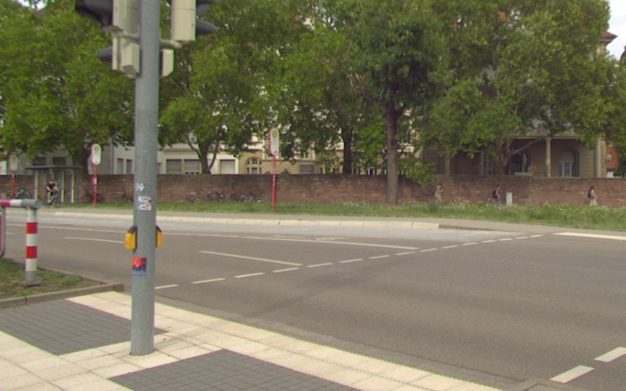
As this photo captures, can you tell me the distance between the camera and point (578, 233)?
16.8 m

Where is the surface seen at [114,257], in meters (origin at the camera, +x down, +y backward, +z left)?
(1.13, -12.80, 3.66)

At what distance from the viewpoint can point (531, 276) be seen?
9.25 meters

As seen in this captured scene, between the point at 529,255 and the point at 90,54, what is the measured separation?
149 ft

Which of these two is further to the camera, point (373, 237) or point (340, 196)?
point (340, 196)

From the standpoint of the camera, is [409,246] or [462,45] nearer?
[409,246]

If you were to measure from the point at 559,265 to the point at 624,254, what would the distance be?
2210 millimetres

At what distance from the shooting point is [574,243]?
13.9 m

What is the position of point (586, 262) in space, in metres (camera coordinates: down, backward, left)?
(1.12, -10.49, -4.65)

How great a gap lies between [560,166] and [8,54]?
4575 centimetres

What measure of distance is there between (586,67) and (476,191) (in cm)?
1122

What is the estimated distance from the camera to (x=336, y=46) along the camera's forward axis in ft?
129

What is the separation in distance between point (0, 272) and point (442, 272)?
6508mm

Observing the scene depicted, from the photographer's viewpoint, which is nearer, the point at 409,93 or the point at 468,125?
the point at 409,93

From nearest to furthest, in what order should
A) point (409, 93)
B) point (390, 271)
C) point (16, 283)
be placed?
point (16, 283)
point (390, 271)
point (409, 93)

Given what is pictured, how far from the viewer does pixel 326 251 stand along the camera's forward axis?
43.2 feet

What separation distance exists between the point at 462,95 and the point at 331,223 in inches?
826

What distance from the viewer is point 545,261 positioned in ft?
36.1

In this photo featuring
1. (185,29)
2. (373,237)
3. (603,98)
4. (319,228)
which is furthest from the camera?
(603,98)

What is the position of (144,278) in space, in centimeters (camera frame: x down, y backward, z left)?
(121, -1017, 248)

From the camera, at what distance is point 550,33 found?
37777mm

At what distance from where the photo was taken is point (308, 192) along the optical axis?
157ft

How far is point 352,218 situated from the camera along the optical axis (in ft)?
80.8
